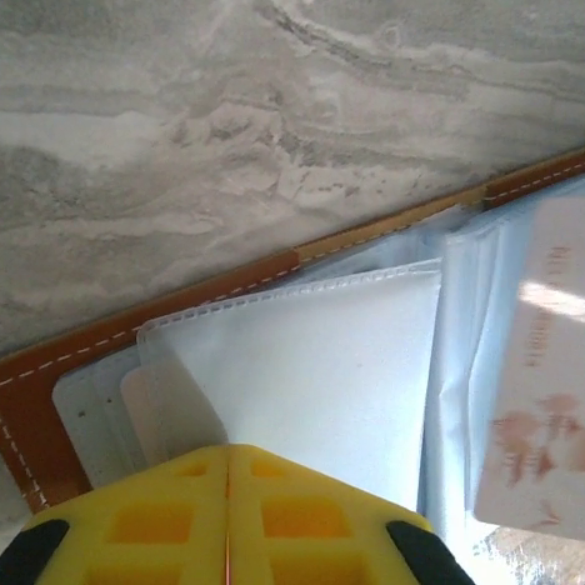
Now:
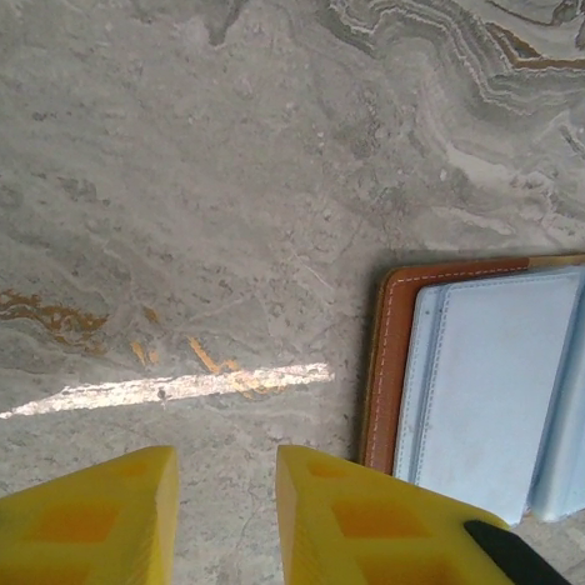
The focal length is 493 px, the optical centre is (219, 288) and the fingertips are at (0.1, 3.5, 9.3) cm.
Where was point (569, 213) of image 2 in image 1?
[334, 159]
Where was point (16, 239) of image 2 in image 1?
out of view
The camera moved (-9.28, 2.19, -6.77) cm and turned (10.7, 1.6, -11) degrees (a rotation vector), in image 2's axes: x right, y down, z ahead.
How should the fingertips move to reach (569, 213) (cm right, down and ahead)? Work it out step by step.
Match in image 1: (334, 159)
Lens distortion: small
Without the rotation = (334, 159) rotated by (-10.7, -1.6, 11) degrees = (330, 276)
Parallax in x = 330 − 569 = -239 px
Pixels from centre = 330 − 219 = 111 px
Depth = (focal length × move right − pixels from centre × move ahead) ÷ parallax = (493 × (-9.28) − 111 × (-6.77)) ÷ (-239) = (-4575.04 − (-751.47)) ÷ (-239) = -3823.57 ÷ (-239) = 16.0 cm
Right of the camera ≈ 11.5 cm
Down from the camera ≈ -2.5 cm
Offset = (right, down, depth) − fingertips = (11.5, -2.5, 16.0) − (0.1, 3.5, 9.3) = (11.4, -6.0, 6.7) cm
If I closed now, would that point be between the fingertips? no
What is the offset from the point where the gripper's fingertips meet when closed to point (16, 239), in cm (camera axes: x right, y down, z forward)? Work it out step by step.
Match in image 1: out of view, so can't triangulate
Estimated depth ≈ 10.2 cm
Right of the camera = (x − centre x) × depth ÷ focal length = (16 − 219) × 10.2 ÷ 493 = -4.2 cm
Down from the camera = (y − centre y) × depth ÷ focal length = (239 − 288) × 10.2 ÷ 493 = -1.0 cm
Offset = (right, down, depth) − fingertips = (-4.2, -1.0, 10.2) − (0.1, 3.5, 9.3) = (-4.3, -4.5, 0.9) cm
If I closed now, would that point be between the fingertips? no
